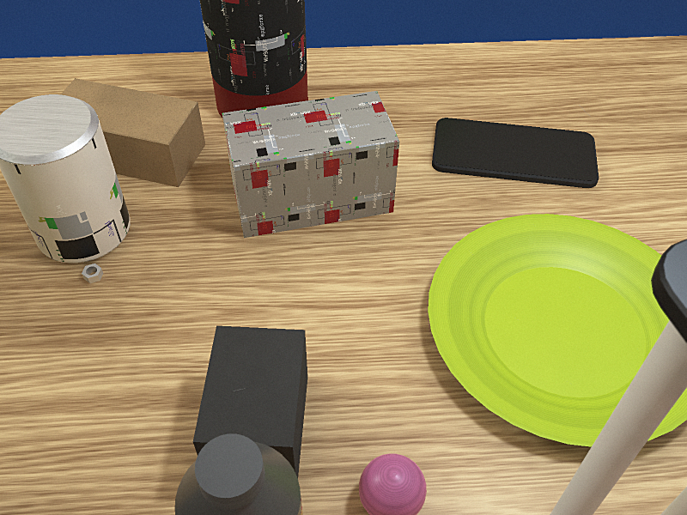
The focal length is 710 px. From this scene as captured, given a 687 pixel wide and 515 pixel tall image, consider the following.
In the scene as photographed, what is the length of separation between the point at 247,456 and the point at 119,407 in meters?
0.189

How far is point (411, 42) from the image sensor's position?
235.2 cm

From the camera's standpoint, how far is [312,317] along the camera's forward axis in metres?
0.523

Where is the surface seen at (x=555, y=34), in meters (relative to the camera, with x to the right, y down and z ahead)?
(0.709, -0.746, 2.388)

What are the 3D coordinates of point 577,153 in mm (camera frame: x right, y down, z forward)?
(207, -92, 630)

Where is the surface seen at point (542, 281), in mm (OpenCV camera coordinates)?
(151, 18, 541)

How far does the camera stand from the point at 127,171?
612 millimetres

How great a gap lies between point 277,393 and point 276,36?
0.314 meters

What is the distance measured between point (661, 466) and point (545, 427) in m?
0.078

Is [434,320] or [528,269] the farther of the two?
[528,269]

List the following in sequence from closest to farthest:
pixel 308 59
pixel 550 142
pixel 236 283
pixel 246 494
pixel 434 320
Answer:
pixel 246 494 → pixel 434 320 → pixel 236 283 → pixel 550 142 → pixel 308 59

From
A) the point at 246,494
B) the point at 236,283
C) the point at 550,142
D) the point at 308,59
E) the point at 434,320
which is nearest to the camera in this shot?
the point at 246,494

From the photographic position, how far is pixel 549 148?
2.078 ft

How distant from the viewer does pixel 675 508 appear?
35.3 centimetres

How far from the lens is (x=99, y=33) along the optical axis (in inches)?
93.49

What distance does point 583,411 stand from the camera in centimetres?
46.5

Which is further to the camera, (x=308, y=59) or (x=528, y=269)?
(x=308, y=59)

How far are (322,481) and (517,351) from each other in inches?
6.47

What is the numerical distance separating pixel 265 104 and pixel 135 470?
336 mm

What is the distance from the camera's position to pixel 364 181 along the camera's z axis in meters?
0.556

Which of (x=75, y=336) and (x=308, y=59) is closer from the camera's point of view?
(x=75, y=336)

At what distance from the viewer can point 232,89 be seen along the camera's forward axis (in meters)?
0.629

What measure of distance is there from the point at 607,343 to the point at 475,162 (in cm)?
19.8
